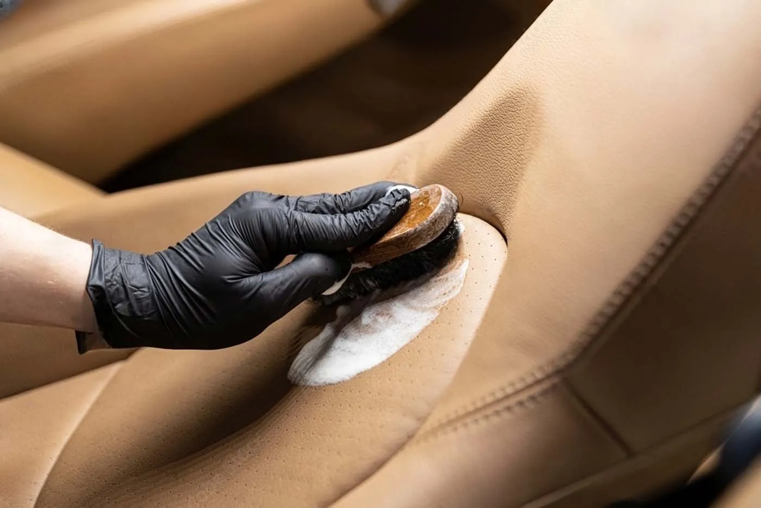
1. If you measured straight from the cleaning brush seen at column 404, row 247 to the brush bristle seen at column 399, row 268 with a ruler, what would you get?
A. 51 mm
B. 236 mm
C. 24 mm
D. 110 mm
C.
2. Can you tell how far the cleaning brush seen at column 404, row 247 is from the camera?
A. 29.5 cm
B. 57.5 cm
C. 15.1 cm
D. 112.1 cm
B.
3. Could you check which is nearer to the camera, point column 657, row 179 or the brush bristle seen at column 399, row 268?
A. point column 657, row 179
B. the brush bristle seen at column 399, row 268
A.
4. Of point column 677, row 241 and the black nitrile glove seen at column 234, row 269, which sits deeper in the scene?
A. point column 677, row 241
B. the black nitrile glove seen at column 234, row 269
B.
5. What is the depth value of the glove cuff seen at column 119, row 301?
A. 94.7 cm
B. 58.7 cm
B.
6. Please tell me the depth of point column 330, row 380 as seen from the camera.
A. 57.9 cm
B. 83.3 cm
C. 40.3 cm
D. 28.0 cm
A.
